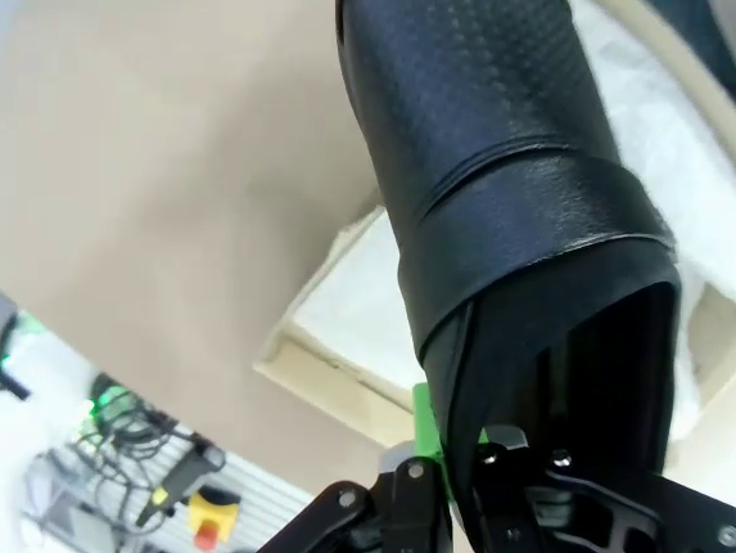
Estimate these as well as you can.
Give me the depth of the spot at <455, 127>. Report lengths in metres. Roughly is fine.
0.10 m.
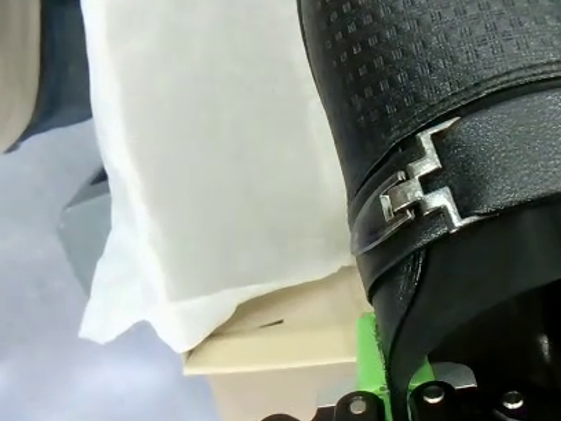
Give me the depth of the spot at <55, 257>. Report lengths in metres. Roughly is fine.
1.44 m.
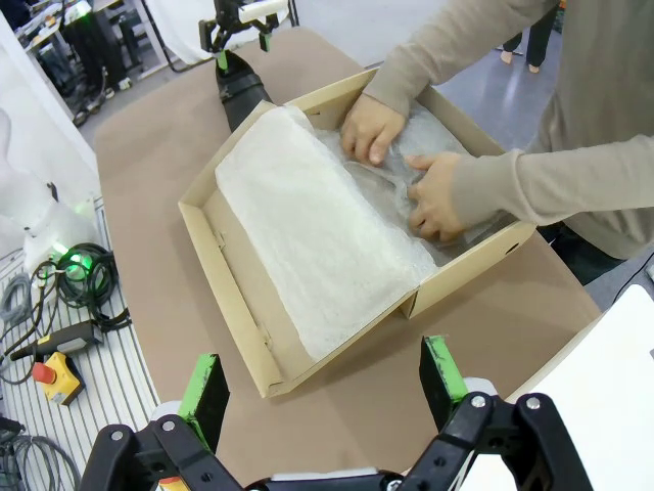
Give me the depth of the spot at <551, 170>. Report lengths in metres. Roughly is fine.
0.33 m.
